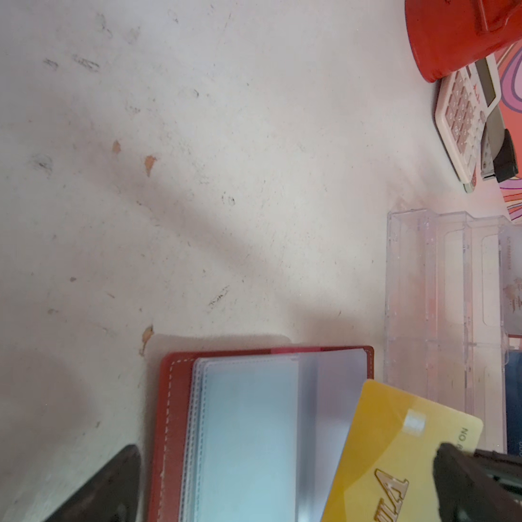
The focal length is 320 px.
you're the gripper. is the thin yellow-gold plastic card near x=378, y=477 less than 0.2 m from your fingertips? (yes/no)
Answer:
Yes.
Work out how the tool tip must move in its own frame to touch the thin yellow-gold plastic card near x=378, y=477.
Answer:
Right by 0.045 m, down by 0.062 m, forward by 0.038 m.
